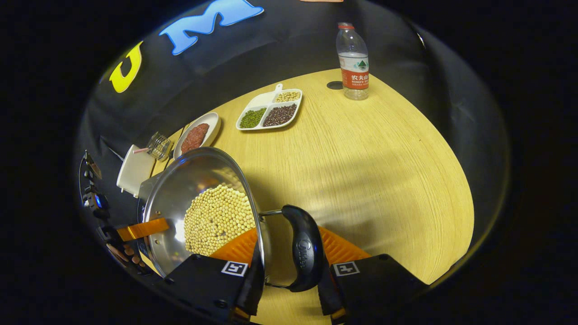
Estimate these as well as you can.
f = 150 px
Between the spot at pixel (349,247) and the spot at pixel (183,179), what's closest to the camera? Return JSON. -> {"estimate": "spot at pixel (349,247)"}
At what distance from the camera does the spot at pixel (246,268) appear? I need it in centimetres. Return JSON. -> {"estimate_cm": 6.1}
Looking at this photo, what's the depth of the spot at pixel (201,155)? I need it in centimetres. Return JSON. -> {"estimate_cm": 18.3}
Is the spot at pixel (304,248) farther from the camera than the spot at pixel (242,209)? Return JSON. -> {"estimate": false}
I want to know how far the spot at pixel (246,268) is from the spot at pixel (183,179). I need it in centimetres. Return JSON. -> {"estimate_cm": 22.0}
